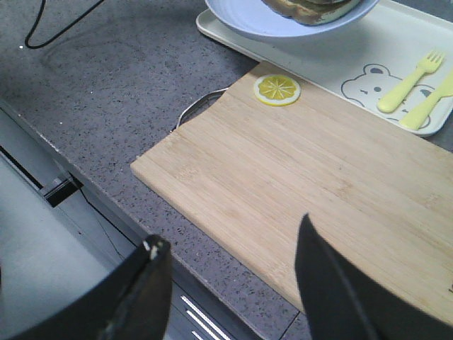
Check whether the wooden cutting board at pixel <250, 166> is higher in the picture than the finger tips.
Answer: yes
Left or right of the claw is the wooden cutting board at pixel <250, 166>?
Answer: right
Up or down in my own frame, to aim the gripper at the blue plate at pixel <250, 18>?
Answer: up
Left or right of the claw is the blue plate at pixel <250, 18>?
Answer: right
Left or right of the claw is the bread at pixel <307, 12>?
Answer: right
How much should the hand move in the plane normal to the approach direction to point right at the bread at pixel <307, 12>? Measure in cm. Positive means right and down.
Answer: (9.8, -9.2)
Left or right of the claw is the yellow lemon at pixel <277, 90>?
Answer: right
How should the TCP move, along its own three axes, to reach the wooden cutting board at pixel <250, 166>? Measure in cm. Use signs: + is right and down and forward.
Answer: (2.3, 6.2, 24.4)
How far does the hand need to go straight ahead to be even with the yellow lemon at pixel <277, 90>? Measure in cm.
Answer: 34.0
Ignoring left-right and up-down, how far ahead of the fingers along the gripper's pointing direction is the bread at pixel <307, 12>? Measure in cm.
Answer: 37.8
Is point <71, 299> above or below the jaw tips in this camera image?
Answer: below
